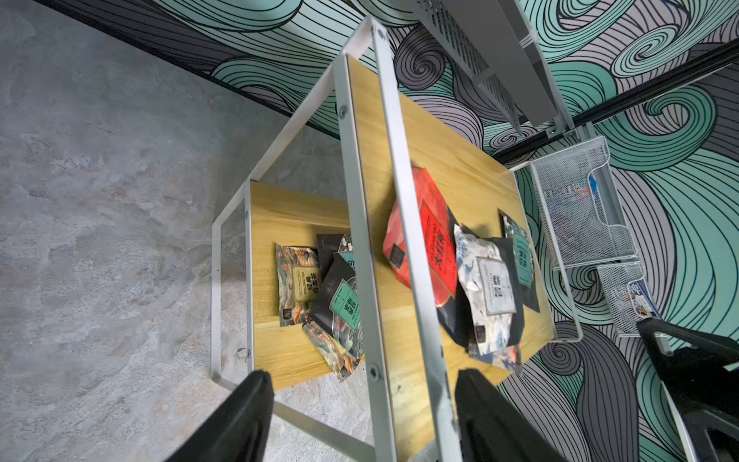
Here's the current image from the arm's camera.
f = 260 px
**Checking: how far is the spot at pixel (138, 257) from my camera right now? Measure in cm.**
About 32.4 centimetres

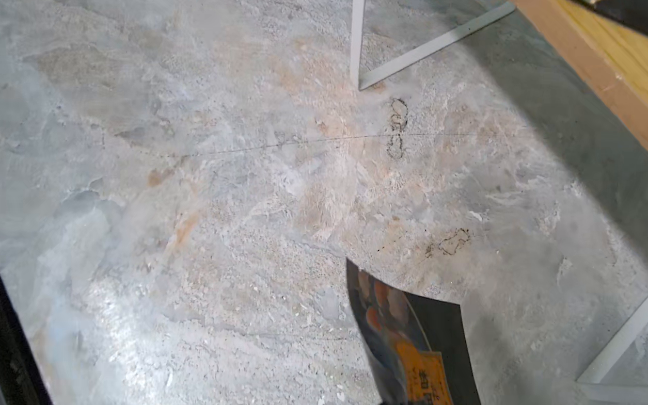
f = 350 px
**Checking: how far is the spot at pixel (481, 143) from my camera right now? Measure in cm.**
About 28.5 centimetres

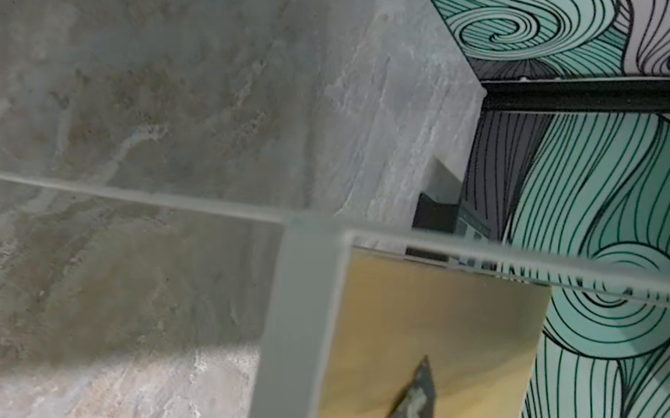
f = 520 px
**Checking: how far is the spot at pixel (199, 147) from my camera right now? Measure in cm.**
About 29.7 centimetres

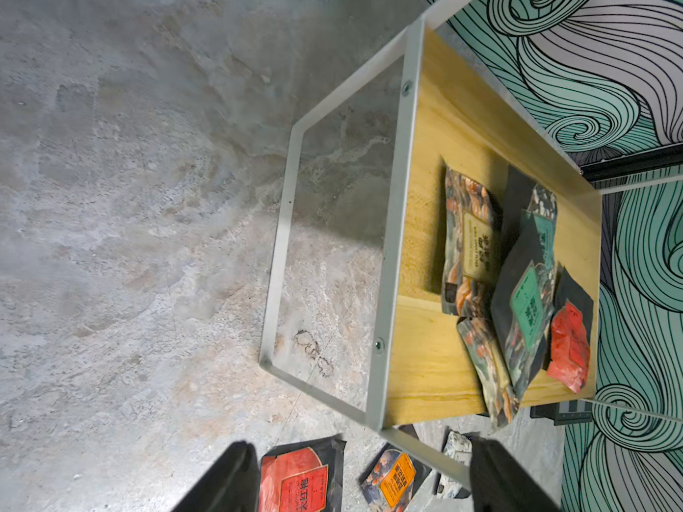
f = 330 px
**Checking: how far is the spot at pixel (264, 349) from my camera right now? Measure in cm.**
About 28.7 centimetres

